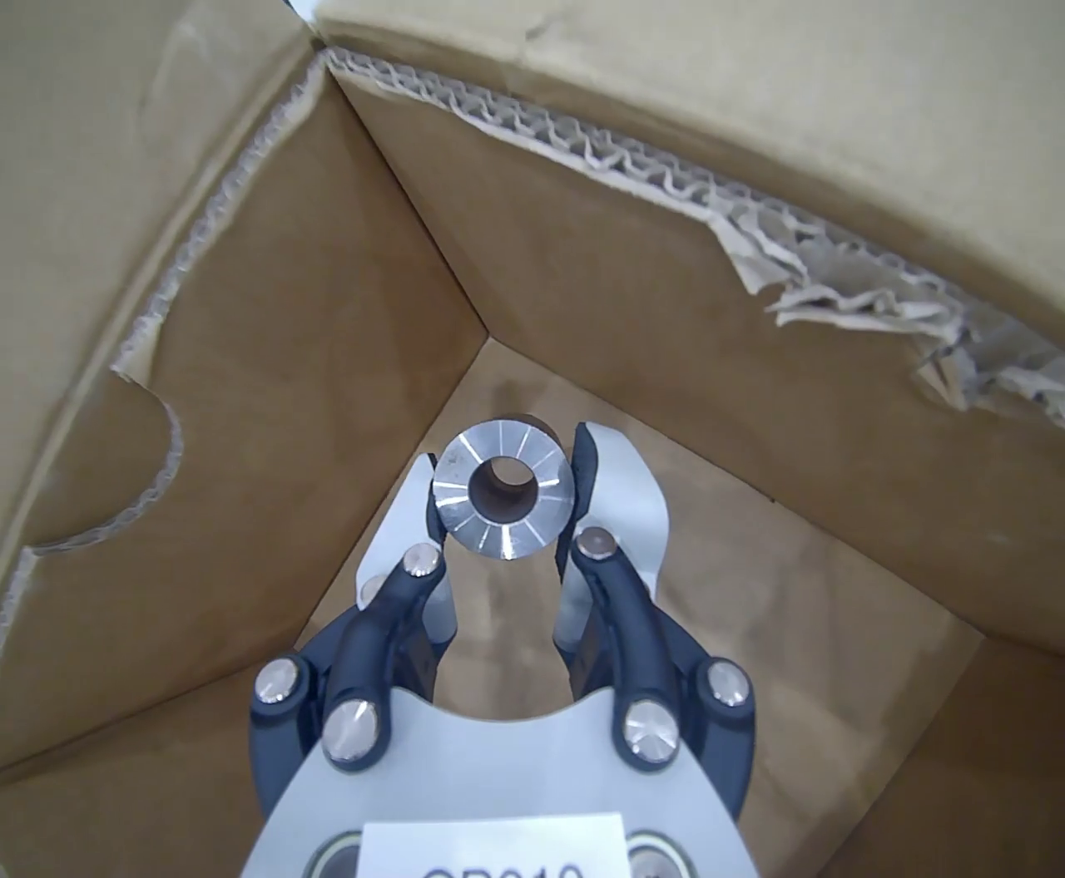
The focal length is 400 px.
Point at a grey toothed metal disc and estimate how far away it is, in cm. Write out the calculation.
Position in the image: (486, 458)
Opposite edges: (479, 423), (529, 553)
Size in the image = √((529 - 479)² + (553 - 423)²) = 139 px
True size ≈ 3.6 cm
Distance from the camera = focal length · true size / size in the image = 400 · 3.6 / 139 = 10.4 cm
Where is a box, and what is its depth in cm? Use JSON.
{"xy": [763, 242], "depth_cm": 6.3}
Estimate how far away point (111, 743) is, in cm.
13.3
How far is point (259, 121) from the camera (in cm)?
8.5
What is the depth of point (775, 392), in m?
0.101
